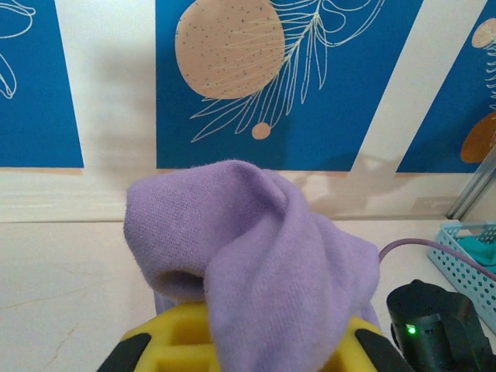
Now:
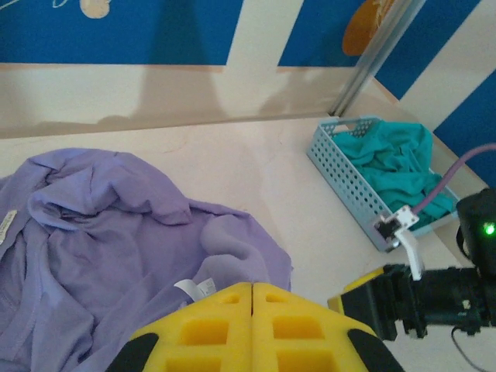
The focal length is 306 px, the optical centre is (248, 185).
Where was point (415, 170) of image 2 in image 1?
out of view
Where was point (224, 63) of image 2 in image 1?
[348, 170]
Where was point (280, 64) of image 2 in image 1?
[398, 170]
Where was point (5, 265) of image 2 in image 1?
hidden
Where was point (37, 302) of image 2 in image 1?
hidden
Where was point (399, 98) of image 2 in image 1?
out of view
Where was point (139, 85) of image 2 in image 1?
hidden
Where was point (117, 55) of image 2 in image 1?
[267, 162]
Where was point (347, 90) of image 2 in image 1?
[467, 194]
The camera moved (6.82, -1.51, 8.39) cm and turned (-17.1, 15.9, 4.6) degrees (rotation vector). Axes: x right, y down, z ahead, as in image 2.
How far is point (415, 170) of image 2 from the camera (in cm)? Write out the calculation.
In image 1: out of view, so can't triangulate
Depth by eye ≈ 63.3 cm
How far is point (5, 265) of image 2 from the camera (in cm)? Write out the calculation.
In image 1: hidden, so can't triangulate
Depth by eye ≈ 37.5 cm
